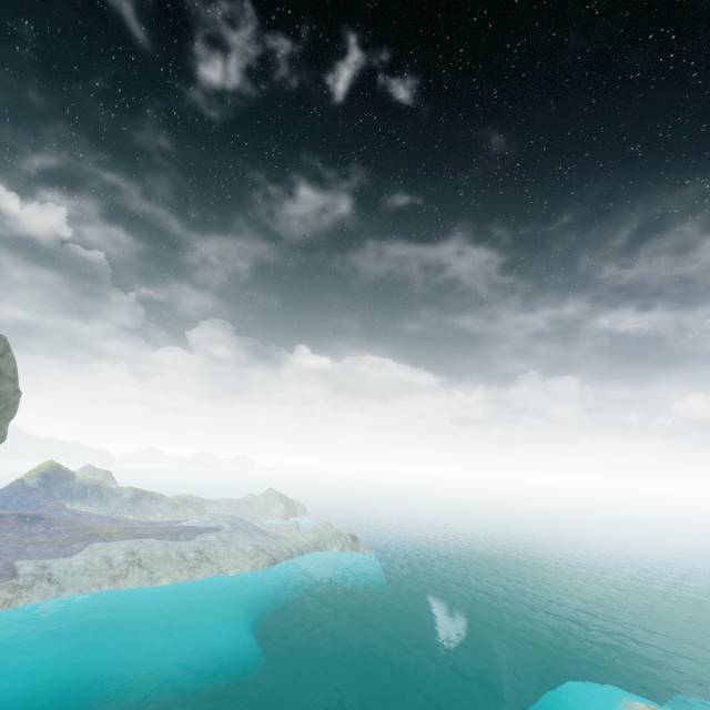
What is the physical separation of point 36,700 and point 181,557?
1881cm

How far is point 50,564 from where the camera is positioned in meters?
35.8

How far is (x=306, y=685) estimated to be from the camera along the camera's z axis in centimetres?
3816

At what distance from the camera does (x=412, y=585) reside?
2972 inches

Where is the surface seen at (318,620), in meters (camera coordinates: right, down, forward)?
(-4.99, 36.77, 49.12)

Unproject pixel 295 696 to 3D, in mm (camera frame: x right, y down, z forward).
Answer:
(-5982, 34384, 35781)

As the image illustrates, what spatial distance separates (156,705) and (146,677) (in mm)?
1980

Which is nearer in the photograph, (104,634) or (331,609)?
(104,634)

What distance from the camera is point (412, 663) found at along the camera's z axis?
143ft

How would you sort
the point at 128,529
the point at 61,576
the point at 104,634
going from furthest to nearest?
the point at 128,529
the point at 61,576
the point at 104,634

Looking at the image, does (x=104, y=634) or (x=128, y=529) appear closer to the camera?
(x=104, y=634)

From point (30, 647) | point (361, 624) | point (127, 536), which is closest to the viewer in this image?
point (30, 647)

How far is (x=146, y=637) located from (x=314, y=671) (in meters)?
20.7

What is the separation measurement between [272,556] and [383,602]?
18.1m

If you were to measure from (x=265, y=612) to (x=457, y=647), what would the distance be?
25.6 m

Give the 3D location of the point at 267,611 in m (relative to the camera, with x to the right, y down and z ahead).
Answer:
(-10.44, 30.79, 42.56)

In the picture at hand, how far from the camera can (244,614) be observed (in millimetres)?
37312

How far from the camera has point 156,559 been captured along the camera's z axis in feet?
133

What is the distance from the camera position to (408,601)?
6650 centimetres

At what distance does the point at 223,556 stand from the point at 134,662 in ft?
58.9

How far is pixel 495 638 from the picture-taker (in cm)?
5275

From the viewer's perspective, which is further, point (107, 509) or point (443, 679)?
point (107, 509)

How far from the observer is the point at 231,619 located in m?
34.2
